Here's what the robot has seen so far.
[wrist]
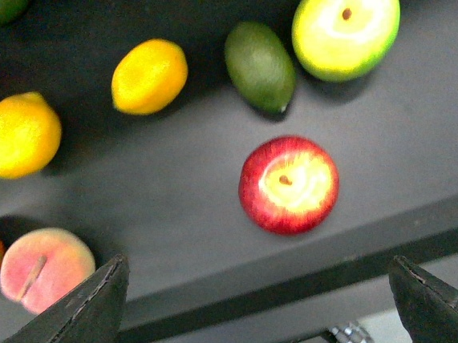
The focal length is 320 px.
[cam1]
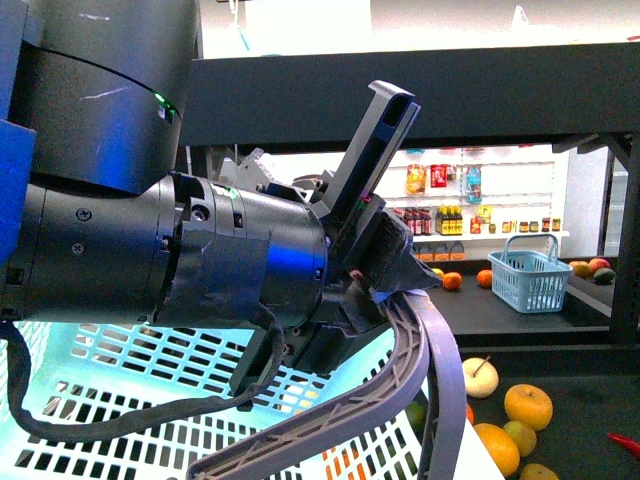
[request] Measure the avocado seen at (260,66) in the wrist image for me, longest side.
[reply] About 3.4 inches.
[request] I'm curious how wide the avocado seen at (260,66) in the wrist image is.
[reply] Just about 2.2 inches.
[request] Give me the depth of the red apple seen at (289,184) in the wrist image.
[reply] Depth: 9.9 inches.
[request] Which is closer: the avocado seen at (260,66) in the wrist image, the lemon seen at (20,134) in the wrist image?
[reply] The closer one is the avocado.
